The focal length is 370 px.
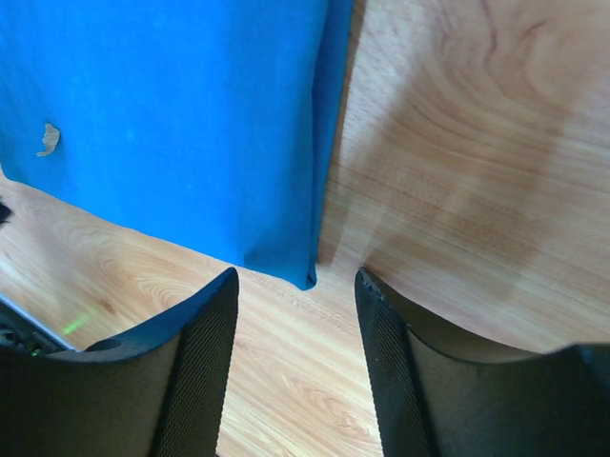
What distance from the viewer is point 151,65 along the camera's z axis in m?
0.127

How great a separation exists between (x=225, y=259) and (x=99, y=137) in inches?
2.95

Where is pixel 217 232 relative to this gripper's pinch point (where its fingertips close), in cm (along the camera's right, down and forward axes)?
(-3.2, -1.8, 0.1)

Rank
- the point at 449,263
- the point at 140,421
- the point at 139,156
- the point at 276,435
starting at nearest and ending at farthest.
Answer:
the point at 140,421, the point at 449,263, the point at 139,156, the point at 276,435

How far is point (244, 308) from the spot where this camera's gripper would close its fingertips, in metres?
0.062

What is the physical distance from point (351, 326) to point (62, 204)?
0.203m

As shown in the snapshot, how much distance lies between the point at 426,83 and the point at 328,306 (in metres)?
0.102

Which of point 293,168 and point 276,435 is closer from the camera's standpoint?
point 293,168

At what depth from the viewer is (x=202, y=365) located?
0.314ft

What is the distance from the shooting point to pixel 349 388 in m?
0.189

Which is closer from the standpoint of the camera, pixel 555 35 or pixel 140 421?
pixel 140 421

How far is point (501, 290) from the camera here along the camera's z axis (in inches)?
4.87

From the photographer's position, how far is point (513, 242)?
11.5 centimetres

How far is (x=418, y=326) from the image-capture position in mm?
86

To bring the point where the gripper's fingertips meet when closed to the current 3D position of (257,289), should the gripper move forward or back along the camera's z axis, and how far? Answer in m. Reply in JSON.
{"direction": "forward", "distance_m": 0.036}

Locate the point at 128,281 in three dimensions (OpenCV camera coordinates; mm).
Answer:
(-116, 37, 247)

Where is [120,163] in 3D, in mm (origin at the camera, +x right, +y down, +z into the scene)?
(-77, -27, 157)

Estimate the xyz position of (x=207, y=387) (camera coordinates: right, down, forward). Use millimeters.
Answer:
(-26, 44, 100)

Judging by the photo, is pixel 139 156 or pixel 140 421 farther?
pixel 139 156

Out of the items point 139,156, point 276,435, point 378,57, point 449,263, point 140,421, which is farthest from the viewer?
point 276,435

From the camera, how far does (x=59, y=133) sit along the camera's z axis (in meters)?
0.175

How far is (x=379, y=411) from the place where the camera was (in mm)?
110

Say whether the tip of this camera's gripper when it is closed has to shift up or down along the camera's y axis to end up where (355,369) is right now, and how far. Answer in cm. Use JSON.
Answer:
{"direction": "down", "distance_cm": 5.0}

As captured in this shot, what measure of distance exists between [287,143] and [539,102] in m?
0.069

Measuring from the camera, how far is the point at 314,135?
118 mm

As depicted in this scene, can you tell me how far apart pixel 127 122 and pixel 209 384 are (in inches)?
4.10
